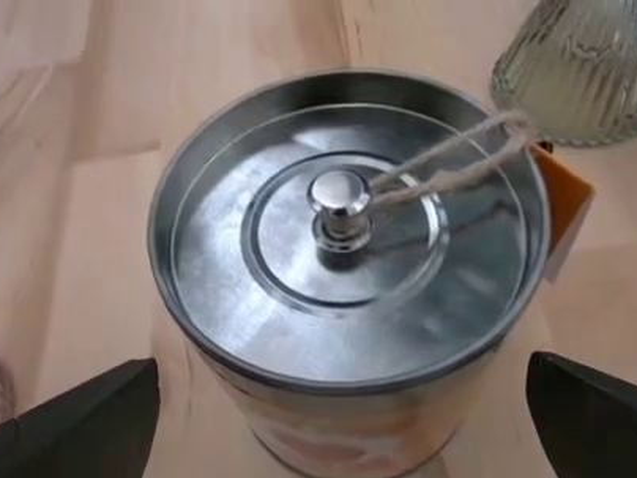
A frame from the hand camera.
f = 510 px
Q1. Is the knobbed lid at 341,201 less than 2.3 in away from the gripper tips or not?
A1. Yes

